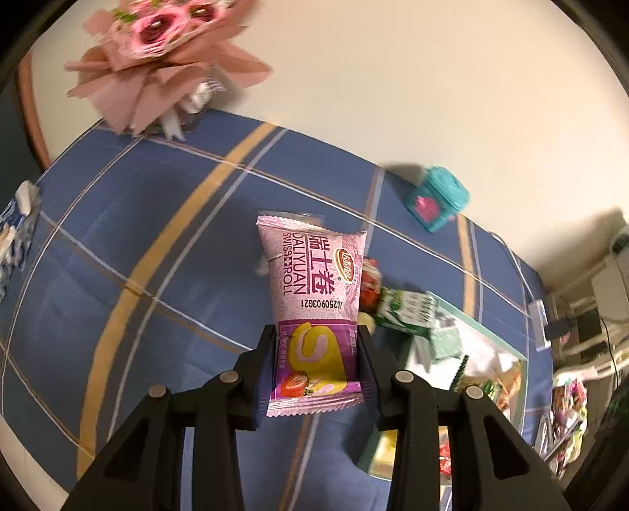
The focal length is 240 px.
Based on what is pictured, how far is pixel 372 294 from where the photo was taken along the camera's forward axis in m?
0.26

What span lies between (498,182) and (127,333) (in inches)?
25.39

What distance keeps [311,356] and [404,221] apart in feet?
1.11

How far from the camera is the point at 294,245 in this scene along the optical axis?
11.8 cm

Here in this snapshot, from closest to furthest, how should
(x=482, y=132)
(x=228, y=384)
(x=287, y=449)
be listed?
(x=228, y=384)
(x=287, y=449)
(x=482, y=132)

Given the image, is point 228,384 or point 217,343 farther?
point 217,343

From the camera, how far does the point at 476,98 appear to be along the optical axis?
0.834 feet

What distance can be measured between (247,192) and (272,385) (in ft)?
0.92

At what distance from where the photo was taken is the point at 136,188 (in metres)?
0.27

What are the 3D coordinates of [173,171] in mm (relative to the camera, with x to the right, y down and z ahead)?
(-211, -148, 298)

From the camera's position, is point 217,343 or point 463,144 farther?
point 463,144

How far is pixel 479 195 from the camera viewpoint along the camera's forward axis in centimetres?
40.3

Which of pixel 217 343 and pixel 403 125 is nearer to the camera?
pixel 217 343

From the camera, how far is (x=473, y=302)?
34.3cm

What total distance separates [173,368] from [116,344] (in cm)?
7.4

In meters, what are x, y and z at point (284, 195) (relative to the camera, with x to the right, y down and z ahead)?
(-0.041, -0.106, 0.330)

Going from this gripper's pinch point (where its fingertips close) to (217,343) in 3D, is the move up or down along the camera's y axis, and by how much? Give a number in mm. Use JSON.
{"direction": "down", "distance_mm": 39}

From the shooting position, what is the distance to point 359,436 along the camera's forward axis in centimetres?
21.4

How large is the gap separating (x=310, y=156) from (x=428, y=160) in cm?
22.6

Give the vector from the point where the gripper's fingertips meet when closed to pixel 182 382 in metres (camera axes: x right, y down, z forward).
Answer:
(-0.128, 0.075, 0.062)

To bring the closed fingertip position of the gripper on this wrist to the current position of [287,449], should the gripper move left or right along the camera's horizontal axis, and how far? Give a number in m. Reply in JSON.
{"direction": "left", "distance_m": 0.026}

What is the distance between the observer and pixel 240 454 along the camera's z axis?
0.575 ft

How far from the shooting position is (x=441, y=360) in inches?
10.04

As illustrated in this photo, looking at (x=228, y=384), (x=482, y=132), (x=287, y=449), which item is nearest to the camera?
(x=228, y=384)

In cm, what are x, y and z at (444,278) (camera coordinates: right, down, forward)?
(21.0, 1.4, 34.5)

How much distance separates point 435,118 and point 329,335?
1.363 ft

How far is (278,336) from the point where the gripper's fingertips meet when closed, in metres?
0.03
